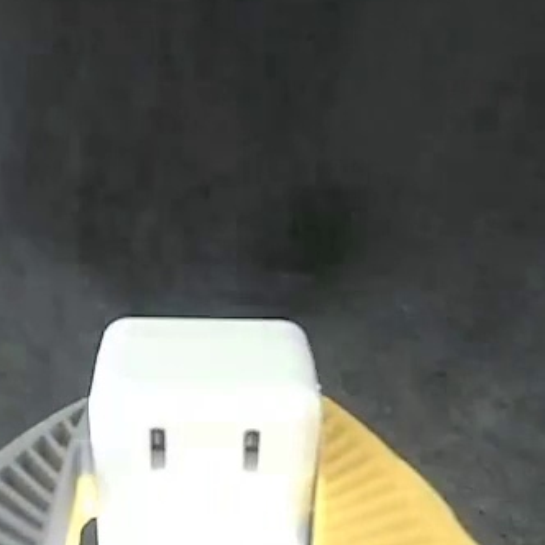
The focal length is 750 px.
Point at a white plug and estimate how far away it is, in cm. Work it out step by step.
Position in the image: (204, 406)
Edges: (97, 484), (311, 484)
Apparent size = 311 - 97 = 214 px
Actual size ~ 3.3 cm
Distance = focal length * actual size / apparent size = 750 * 3.3 / 214 = 11.6 cm
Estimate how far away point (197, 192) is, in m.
0.15
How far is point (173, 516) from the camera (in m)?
0.12
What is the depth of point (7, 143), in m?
0.15
